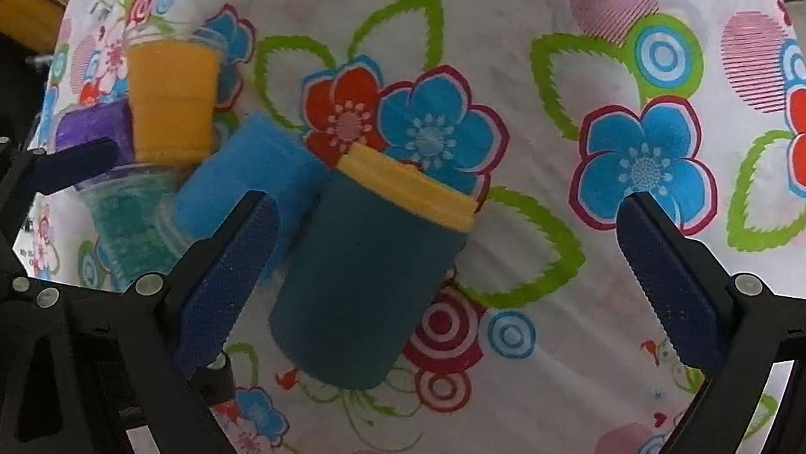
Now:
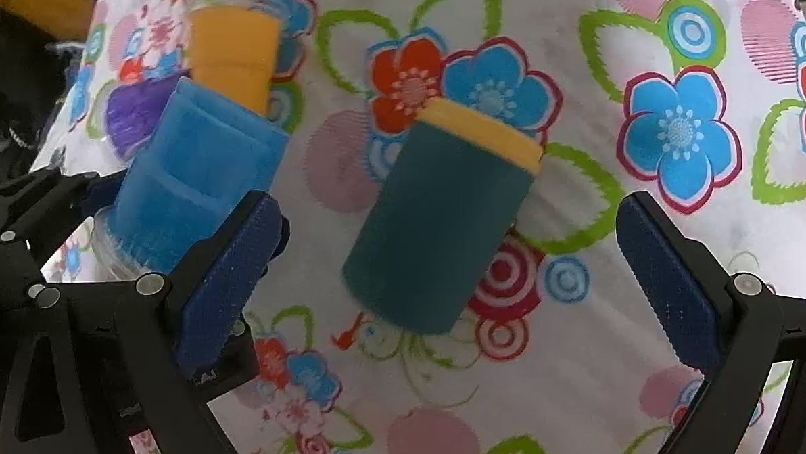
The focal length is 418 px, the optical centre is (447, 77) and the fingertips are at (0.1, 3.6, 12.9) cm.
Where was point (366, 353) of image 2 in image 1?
[309, 395]
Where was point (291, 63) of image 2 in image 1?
[230, 93]
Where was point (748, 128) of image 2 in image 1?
[726, 166]
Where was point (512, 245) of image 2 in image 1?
[452, 296]
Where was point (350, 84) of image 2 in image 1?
[285, 118]
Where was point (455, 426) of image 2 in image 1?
out of view
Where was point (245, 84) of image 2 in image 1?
[184, 117]
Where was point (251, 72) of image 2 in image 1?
[190, 104]
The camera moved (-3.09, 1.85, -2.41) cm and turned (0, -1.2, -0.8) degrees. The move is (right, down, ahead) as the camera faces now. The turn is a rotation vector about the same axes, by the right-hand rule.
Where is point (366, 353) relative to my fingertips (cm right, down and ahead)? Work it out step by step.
Match in image 1: (309, 395)
Lens distortion: too large to triangulate
Estimated depth ≈ 20.7 cm
Right of the camera ≈ -4.9 cm
Down from the camera ≈ 16.5 cm
From the fingertips = (right, down, depth) - fingertips = (-4.9, 16.5, 20.7) - (0.1, 3.6, 12.9) = (-5.0, 12.9, 7.8) cm
Between the fingers? no
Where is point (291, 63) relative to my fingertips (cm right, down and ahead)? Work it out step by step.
Match in image 1: (230, 93)
Lens distortion: too large to triangulate
Estimated depth ≈ 28.4 cm
Right of the camera ≈ -11.2 cm
Down from the camera ≈ -1.0 cm
From the fingertips = (right, down, depth) - fingertips = (-11.2, -1.0, 28.4) - (0.1, 3.6, 12.9) = (-11.3, -4.6, 15.5) cm
Between the fingers? no
